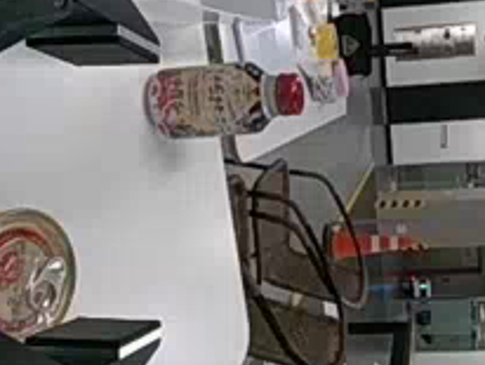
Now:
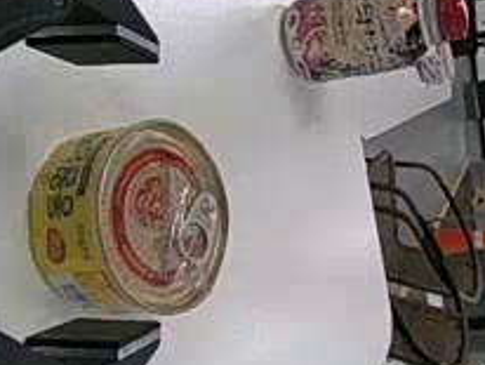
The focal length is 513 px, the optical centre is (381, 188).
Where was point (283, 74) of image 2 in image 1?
[145, 131]
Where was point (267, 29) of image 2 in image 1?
[131, 93]
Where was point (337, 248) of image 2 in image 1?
[193, 276]
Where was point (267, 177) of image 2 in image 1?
[122, 225]
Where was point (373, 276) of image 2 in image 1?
[230, 297]
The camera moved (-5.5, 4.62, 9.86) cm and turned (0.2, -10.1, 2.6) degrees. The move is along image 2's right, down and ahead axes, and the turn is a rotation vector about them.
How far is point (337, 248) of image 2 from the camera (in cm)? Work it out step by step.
Match in image 1: (193, 276)
Lens distortion: small
With the camera's turn undone = (193, 276) rotated by (-0.2, 10.1, -2.6) degrees = (294, 280)
Parallax in x = 294 - 337 = -43 px
Pixels from centre = 294 - 381 = -87 px
Depth = (focal length * move right - pixels from centre * move ahead) / parallax = (513 * (-5.5) - (-87) * 9.86) / (-43) = (-2821.5 - (-857.82)) / (-43) = -1963.68 / (-43) = 45.7 cm
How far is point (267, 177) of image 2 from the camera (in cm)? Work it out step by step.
Match in image 1: (122, 225)
Lens distortion: small
With the camera's turn undone = (122, 225) rotated by (-0.2, 10.1, -2.6) degrees = (229, 233)
Parallax in y = 233 - 177 = 56 px
Pixels from centre = 233 - 188 = 45 px
Depth = (focal length * move down - pixels from centre * move ahead) / parallax = (513 * 4.62 - 45 * 9.86) / 56 = (2370.06 - 443.7) / 56 = 1926.36 / 56 = 34.4 cm
